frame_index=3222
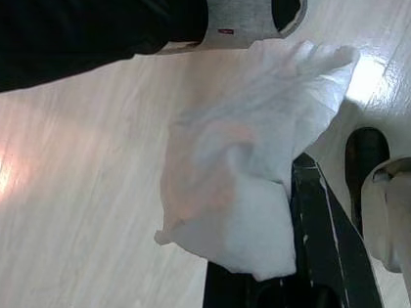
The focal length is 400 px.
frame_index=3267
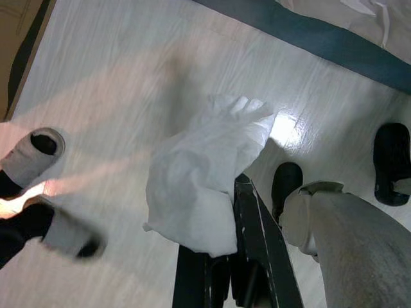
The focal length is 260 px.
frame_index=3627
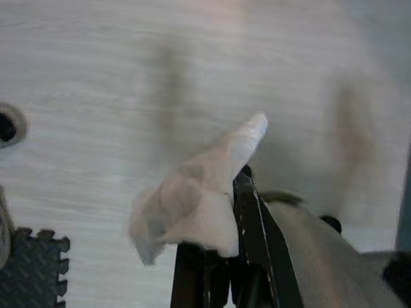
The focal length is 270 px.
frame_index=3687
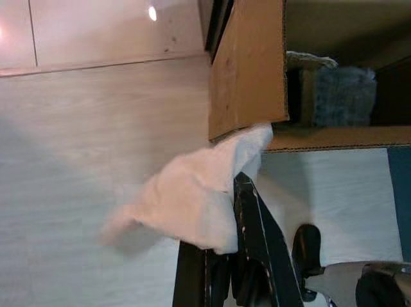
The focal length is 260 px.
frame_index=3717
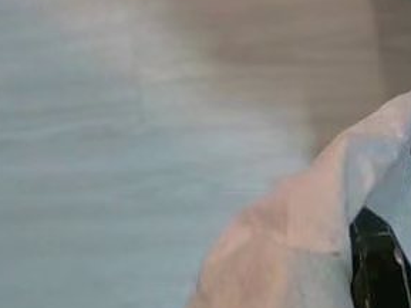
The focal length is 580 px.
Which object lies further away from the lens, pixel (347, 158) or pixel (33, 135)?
pixel (33, 135)
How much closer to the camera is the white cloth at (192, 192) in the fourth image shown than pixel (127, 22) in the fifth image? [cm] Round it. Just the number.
50
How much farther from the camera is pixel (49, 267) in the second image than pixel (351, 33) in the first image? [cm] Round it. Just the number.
19
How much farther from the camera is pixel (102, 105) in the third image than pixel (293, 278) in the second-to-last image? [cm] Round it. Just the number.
55
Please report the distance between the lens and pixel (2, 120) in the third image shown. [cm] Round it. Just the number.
60
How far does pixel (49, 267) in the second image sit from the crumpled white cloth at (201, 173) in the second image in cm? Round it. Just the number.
90
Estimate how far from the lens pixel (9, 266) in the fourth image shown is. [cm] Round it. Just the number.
57
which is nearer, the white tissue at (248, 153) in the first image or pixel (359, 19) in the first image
white tissue at (248, 153) in the first image
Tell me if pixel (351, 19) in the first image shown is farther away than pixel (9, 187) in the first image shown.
No
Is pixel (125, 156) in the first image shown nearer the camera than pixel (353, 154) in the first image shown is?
No
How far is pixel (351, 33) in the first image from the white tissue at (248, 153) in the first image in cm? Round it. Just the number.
58
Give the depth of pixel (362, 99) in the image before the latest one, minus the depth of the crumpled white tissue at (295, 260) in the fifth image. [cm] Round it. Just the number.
53
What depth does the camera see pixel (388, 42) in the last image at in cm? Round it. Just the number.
56
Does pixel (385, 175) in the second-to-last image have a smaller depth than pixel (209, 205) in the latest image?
No
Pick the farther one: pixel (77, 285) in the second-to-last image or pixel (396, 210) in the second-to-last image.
pixel (396, 210) in the second-to-last image
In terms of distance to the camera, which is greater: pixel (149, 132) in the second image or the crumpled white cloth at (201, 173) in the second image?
pixel (149, 132) in the second image
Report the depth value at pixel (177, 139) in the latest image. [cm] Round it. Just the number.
58
